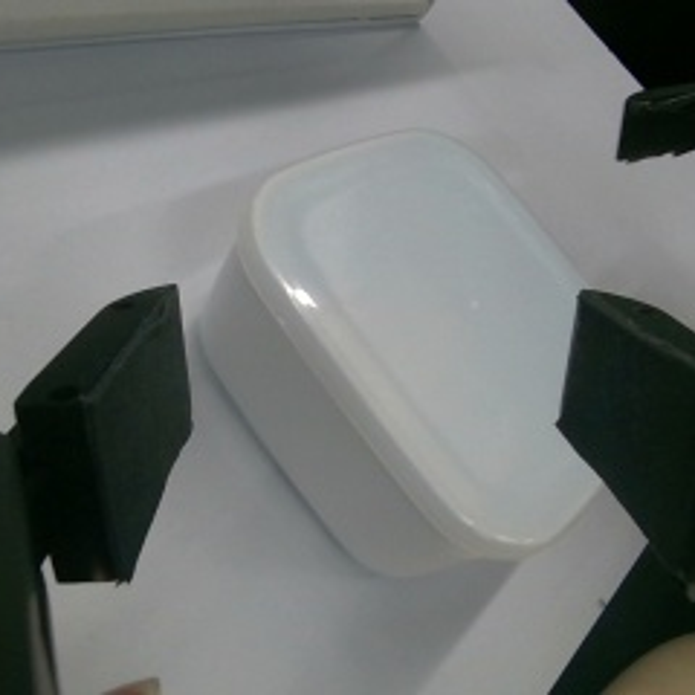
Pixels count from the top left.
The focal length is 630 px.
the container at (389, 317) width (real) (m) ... 0.12
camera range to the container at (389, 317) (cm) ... 17
